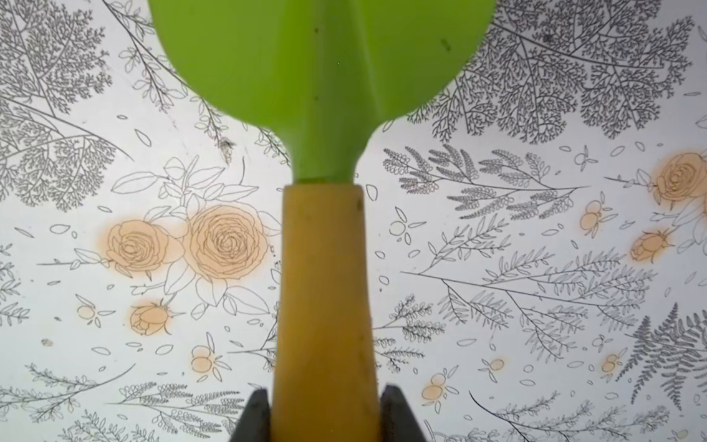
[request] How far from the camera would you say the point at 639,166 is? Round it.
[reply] I'd say 0.23m.
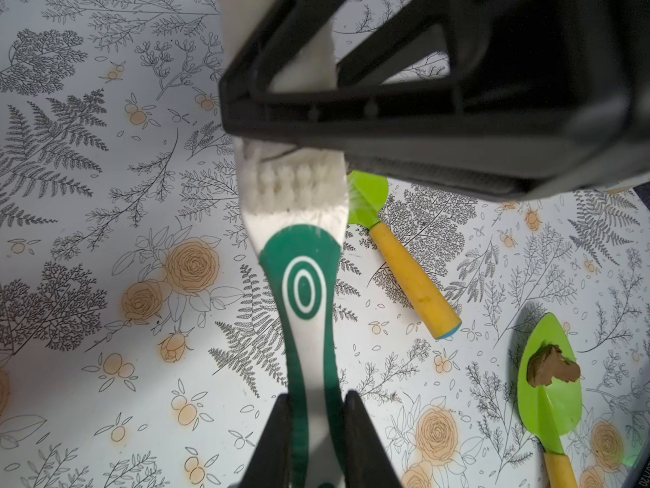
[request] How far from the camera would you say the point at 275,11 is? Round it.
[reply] I'd say 0.07m.
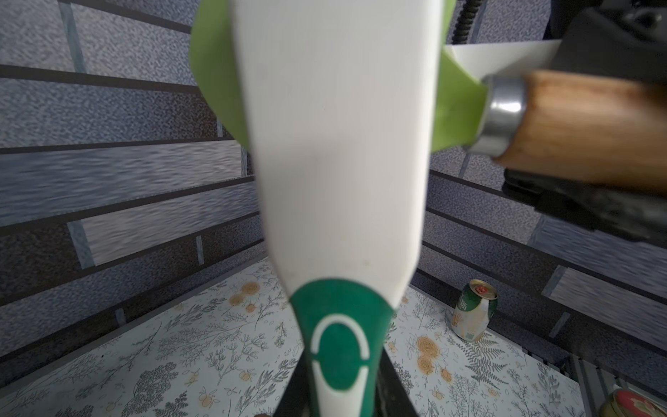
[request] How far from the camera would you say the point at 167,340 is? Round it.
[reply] I'd say 0.43m.
